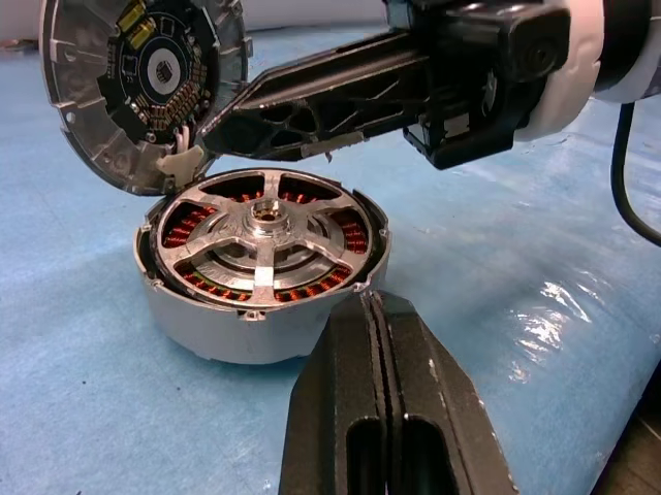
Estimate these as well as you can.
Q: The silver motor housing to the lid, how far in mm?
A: 88
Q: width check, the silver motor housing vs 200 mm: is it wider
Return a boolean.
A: false
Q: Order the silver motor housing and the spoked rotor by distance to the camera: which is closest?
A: silver motor housing
